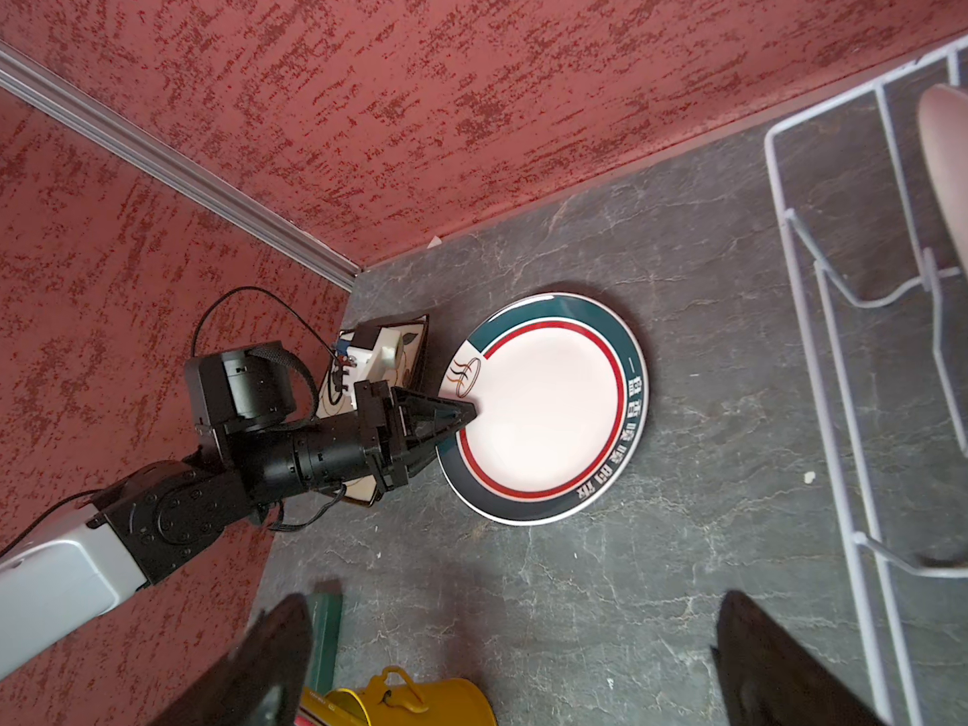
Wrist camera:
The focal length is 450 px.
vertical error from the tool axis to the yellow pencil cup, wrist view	252 mm down
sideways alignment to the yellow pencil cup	49 mm left
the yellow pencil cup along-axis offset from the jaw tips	109 mm
